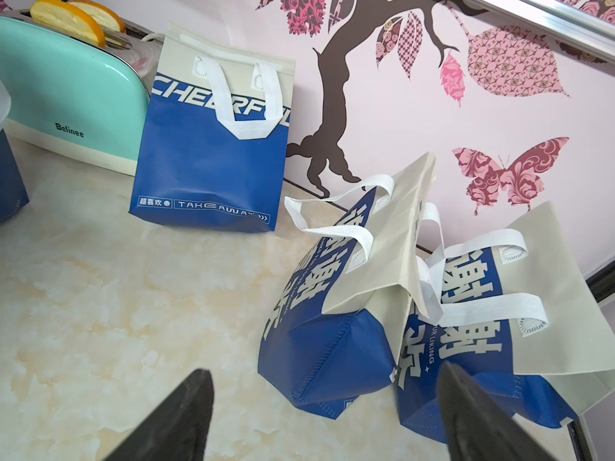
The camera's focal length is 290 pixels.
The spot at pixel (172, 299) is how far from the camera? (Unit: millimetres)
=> 420 millimetres
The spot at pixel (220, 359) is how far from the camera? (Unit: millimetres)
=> 383 millimetres
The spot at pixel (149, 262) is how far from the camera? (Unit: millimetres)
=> 447 millimetres
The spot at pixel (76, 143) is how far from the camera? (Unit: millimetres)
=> 509 millimetres
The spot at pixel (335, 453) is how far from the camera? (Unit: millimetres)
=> 346 millimetres
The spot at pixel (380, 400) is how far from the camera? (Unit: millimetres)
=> 398 millimetres
